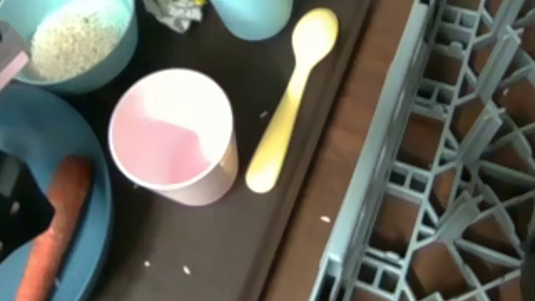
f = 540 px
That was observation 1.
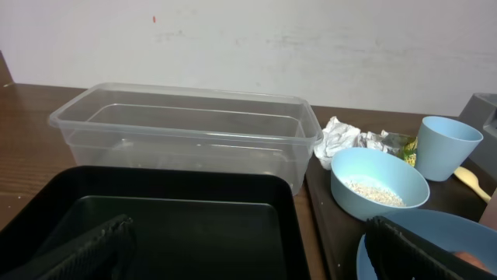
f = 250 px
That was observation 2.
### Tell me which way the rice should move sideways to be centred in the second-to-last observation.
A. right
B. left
A.

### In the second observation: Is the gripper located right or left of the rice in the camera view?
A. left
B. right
A.

